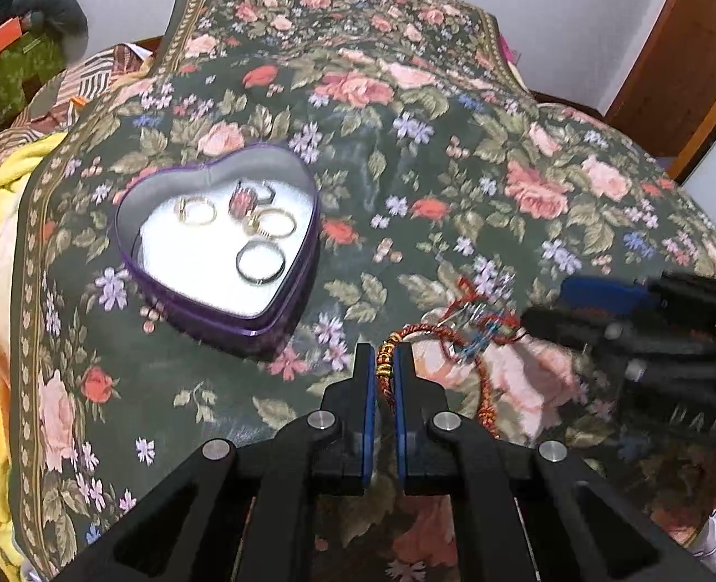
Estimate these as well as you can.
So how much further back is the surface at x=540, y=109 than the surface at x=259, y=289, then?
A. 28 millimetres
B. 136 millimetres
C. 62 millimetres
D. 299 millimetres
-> B.
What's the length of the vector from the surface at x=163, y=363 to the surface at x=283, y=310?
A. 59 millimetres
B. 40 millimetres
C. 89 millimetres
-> A.
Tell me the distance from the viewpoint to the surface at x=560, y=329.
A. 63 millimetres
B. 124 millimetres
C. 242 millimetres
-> B.
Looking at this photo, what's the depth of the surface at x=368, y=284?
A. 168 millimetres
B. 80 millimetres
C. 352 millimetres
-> A.
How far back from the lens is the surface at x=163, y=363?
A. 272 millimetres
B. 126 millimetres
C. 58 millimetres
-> B.
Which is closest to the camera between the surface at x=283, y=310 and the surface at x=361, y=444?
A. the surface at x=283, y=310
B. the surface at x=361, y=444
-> B.
